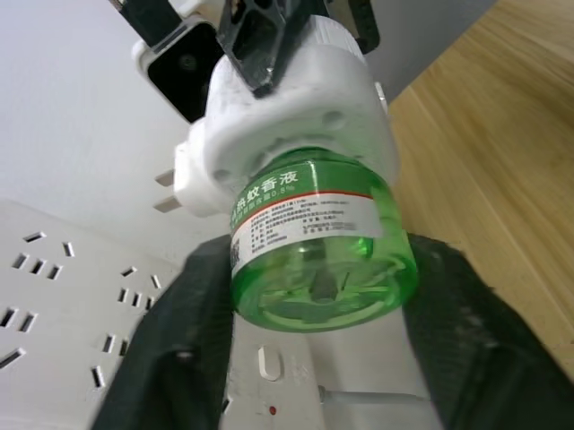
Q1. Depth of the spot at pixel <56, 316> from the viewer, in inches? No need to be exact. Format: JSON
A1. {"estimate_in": 6}

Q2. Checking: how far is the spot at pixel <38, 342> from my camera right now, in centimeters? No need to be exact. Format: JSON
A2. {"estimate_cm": 13}

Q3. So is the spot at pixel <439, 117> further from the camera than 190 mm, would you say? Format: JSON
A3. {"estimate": true}

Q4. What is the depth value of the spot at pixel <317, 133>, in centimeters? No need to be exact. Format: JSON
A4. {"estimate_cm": 9}

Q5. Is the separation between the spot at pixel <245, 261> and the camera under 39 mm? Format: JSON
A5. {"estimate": false}

